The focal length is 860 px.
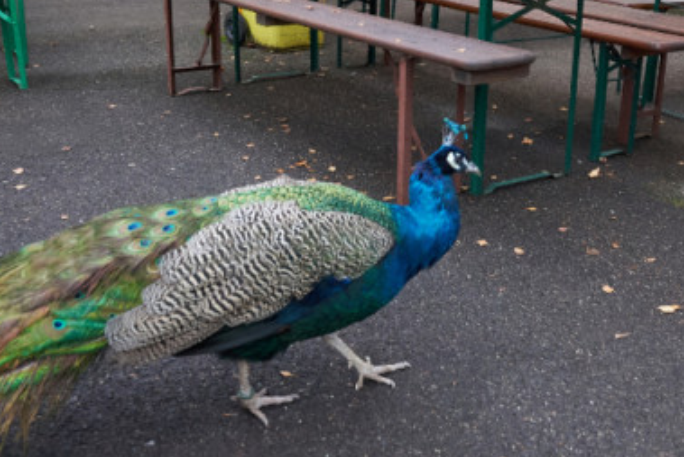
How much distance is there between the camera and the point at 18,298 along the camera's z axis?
224 centimetres

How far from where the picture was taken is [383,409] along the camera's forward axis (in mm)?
2838

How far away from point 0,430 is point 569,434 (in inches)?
65.8

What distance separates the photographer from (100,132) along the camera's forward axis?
18.5 ft

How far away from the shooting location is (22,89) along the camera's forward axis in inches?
260

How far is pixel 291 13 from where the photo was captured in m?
5.33

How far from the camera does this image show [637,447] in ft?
8.76

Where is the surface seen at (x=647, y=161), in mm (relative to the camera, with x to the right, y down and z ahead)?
(1864, -410, 5293)

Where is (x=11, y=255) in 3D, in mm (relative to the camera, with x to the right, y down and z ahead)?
(-955, 78, 2460)

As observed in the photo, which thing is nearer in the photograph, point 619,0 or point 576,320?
point 576,320

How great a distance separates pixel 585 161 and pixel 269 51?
381cm

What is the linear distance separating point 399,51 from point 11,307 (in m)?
2.56

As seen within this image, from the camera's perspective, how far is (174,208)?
99.2 inches

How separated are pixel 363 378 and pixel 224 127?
3234 millimetres

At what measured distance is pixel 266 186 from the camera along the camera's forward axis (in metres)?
2.66

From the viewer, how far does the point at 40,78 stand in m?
6.96

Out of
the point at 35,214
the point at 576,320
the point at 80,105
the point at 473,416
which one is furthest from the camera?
the point at 80,105

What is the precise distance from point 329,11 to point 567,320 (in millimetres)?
2909

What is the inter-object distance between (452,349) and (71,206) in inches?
87.3

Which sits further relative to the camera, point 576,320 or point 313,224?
point 576,320

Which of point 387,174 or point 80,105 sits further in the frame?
point 80,105

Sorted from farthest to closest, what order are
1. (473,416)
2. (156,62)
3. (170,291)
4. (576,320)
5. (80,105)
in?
(156,62), (80,105), (576,320), (473,416), (170,291)

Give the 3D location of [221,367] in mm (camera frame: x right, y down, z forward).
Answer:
(-430, 492, 3048)
